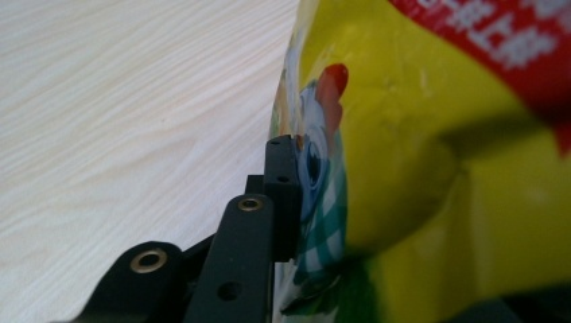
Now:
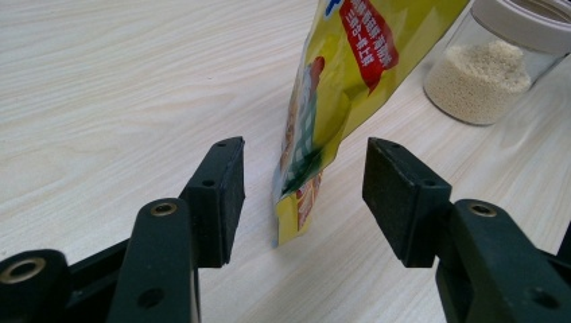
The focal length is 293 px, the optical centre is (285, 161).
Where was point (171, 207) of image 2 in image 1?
on the gripper
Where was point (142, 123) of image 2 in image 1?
[78, 204]
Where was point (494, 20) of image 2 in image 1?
out of view
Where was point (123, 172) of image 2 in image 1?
[54, 288]
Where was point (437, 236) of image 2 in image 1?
on the gripper
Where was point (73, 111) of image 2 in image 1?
out of view
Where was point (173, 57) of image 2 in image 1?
[115, 97]
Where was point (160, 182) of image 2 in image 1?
hidden
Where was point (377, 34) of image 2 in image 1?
moved
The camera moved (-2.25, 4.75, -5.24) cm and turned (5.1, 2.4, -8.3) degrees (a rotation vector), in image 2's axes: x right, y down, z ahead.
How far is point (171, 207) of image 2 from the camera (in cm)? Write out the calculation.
Match in image 1: it moves with the camera, so can't triangulate
Depth by eye ≈ 7.3 cm
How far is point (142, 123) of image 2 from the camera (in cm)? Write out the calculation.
Match in image 1: (78, 204)
Lens distortion: small
Corrected for the turn = (78, 204) rotated by (-5.1, -2.4, 8.3) degrees = (50, 200)
Parallax in x = 50 - 142 = -92 px
Pixels from centre = 50 - 285 = -235 px
Depth = (focal length * move right - pixels from centre * move ahead) / parallax = (293 * (-2.25) - (-235) * (-5.24)) / (-92) = (-659.25 - 1231.4) / (-92) = -1890.65 / (-92) = 20.6 cm
